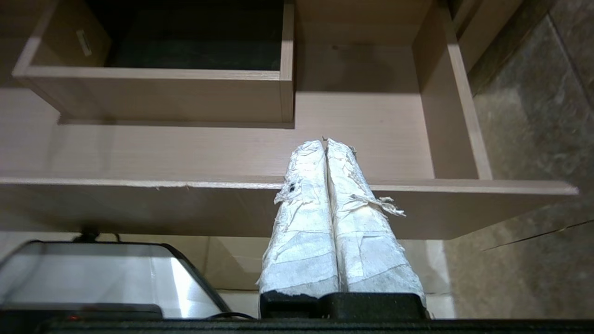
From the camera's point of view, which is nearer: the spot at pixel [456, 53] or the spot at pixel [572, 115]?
From the camera's viewpoint, the closer of the spot at pixel [456, 53] and the spot at pixel [572, 115] is the spot at pixel [572, 115].
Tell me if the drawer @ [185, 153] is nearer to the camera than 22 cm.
no
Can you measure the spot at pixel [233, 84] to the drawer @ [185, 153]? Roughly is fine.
The Euclidean distance from the spot at pixel [233, 84] to the drawer @ [185, 153] measures 14 cm.
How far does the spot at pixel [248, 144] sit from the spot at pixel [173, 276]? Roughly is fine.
The Euclidean distance from the spot at pixel [173, 276] to the spot at pixel [248, 144] measures 23 cm.
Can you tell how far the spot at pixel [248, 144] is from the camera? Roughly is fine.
In camera coordinates, the spot at pixel [248, 144] has a depth of 49 cm.
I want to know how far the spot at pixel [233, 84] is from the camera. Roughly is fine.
The spot at pixel [233, 84] is at a depth of 43 cm.
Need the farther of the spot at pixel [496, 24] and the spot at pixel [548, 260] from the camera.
As for the spot at pixel [496, 24] and the spot at pixel [548, 260], the farther away is the spot at pixel [496, 24].
